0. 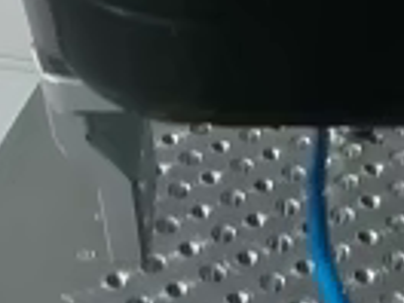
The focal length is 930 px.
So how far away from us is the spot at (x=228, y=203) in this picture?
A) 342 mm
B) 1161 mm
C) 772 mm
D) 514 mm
A
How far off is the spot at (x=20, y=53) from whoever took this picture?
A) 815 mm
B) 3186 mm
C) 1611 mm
C
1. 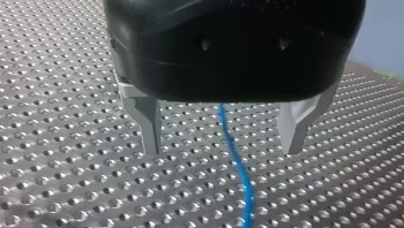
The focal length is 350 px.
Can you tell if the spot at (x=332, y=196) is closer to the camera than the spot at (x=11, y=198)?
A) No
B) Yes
A
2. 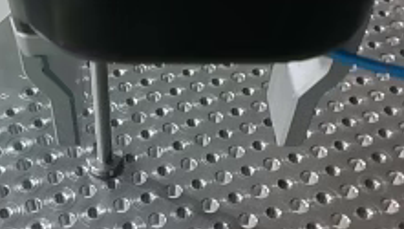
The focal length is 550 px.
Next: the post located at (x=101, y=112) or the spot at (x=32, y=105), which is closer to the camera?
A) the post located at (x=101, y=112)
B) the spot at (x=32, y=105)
A
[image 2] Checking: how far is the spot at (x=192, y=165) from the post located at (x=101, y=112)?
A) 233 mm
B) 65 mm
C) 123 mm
B
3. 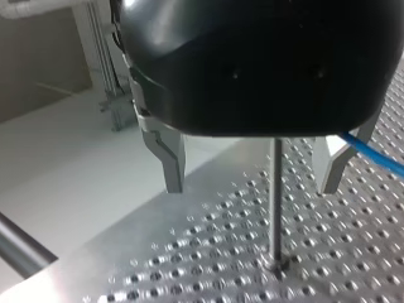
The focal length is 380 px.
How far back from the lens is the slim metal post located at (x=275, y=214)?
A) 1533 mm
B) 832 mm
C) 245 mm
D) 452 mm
C
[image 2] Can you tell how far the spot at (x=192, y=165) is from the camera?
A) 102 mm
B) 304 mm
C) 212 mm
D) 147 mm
B
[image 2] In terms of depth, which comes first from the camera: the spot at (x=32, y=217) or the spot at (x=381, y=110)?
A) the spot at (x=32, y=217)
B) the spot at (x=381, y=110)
A
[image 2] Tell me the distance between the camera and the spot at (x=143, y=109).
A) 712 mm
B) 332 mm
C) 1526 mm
B
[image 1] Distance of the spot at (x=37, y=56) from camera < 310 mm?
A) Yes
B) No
B
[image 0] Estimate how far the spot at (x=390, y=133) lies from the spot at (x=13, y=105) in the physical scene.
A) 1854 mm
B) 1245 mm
B
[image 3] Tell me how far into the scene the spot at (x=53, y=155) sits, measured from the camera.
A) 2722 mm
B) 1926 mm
B
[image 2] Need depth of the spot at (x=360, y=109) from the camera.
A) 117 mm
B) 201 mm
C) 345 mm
C
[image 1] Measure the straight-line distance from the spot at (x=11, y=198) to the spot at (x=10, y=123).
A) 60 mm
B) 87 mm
B
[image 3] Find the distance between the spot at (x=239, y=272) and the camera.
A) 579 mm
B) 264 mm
B
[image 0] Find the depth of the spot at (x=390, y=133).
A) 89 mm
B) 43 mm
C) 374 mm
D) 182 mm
C
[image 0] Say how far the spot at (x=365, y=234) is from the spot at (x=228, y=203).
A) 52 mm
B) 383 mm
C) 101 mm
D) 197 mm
A
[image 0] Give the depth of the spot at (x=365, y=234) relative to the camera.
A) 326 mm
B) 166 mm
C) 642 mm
A
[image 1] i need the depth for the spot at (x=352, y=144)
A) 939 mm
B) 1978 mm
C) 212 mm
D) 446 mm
D
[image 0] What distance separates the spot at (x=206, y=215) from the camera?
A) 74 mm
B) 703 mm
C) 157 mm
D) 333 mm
D
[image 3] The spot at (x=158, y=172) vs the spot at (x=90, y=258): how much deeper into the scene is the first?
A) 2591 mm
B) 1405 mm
B
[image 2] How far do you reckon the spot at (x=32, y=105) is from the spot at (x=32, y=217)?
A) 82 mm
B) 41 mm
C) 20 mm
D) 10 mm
A
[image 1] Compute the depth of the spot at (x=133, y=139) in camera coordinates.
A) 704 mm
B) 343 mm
B
